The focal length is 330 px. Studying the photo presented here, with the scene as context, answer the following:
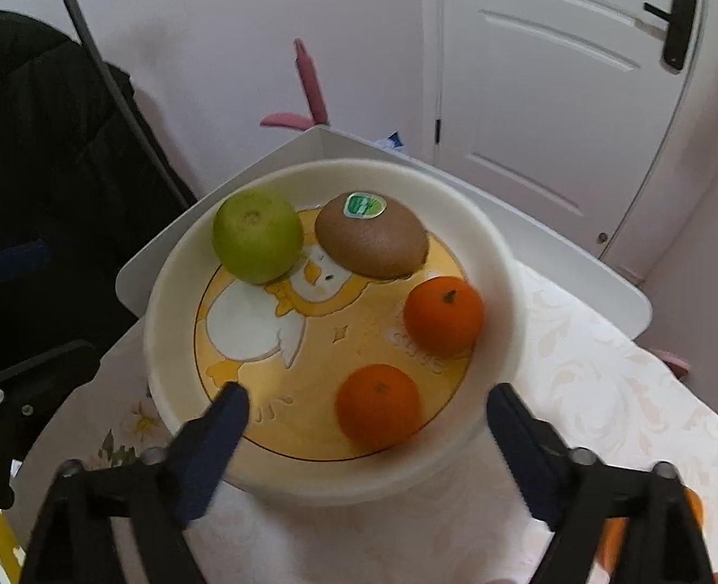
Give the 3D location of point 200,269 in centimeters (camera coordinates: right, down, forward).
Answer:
(-10.0, -1.5, 19.3)

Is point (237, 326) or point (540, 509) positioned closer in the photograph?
point (540, 509)

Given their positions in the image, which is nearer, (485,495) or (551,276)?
(485,495)

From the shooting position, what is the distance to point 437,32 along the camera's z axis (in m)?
0.797

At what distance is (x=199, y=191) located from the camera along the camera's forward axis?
65.6 centimetres

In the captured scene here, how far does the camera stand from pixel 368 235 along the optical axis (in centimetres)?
16.6

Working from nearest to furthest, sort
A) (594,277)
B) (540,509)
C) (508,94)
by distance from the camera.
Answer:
(540,509)
(594,277)
(508,94)

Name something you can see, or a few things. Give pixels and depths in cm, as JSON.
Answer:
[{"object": "green apple", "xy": [258, 234], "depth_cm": 16.2}, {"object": "brown kiwi", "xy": [373, 238], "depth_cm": 16.6}, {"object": "white bowl", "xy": [159, 319], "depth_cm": 16.0}]

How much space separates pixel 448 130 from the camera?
1.101 metres

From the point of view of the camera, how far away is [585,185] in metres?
0.848

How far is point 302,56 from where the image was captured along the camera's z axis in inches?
11.83

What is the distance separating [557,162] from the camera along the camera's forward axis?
87.3cm

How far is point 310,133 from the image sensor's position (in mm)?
233

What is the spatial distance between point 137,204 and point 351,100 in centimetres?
67.4

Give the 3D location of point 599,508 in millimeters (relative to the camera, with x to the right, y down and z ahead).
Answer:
(50, 45, 44)

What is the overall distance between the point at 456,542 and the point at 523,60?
107.2 centimetres

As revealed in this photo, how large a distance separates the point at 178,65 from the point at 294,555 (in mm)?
706

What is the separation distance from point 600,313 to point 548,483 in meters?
0.144
